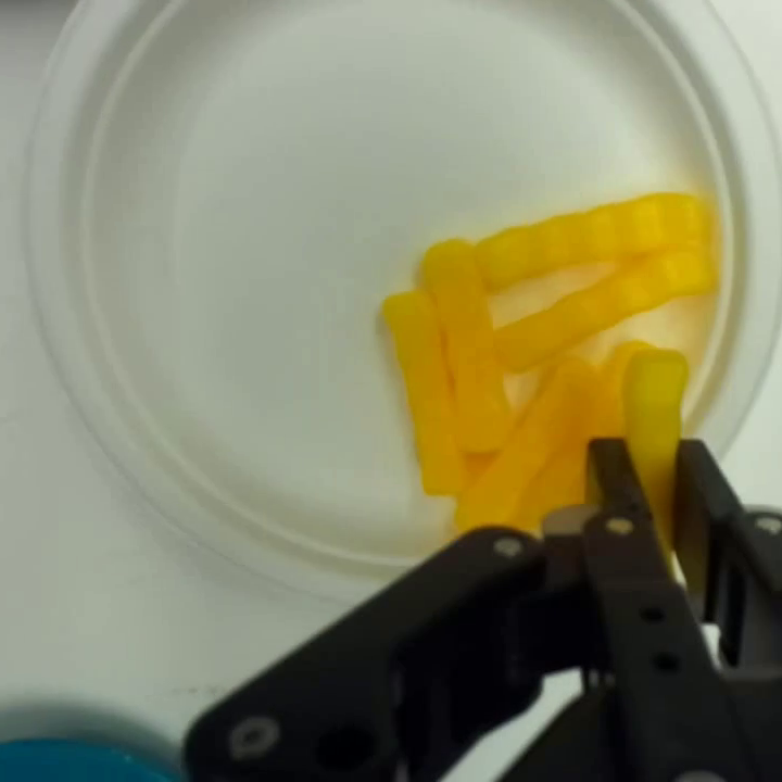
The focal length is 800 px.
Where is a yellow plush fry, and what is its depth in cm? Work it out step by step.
Position in the image: (408, 311)
Opposite edges: (405, 294), (451, 494)
Size in the image = sqrt((451 - 405)^2 + (494 - 294)^2) = 205 px
Actual size ≈ 5.1 cm
Depth = focal length * actual size / size in the image = 800 * 5.1 / 205 = 19.9 cm
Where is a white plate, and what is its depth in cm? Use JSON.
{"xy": [282, 139], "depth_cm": 18.9}
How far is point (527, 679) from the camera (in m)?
0.124
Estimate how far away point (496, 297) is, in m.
0.193
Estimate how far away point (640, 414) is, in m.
0.159
